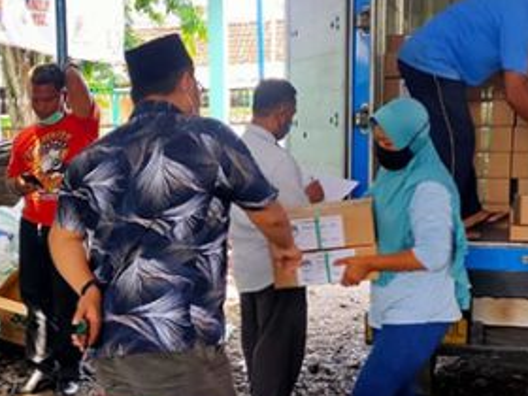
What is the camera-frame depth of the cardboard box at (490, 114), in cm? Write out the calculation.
Edges: (471, 113), (513, 113)
Real size across the line of sight ≈ 20.8 cm
Size in the image = 513 - 471 = 42 px
Focal length ≈ 950 px
Distance from the camera = focal length × real size / size in the image = 950 × 20.8 / 42 = 470.5 cm
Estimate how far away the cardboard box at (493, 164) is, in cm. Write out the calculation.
Edges: (475, 164), (511, 164)
Real size across the line of sight ≈ 18.5 cm
Size in the image = 511 - 475 = 36 px
Distance from the camera = focal length × real size / size in the image = 950 × 18.5 / 36 = 488.2 cm
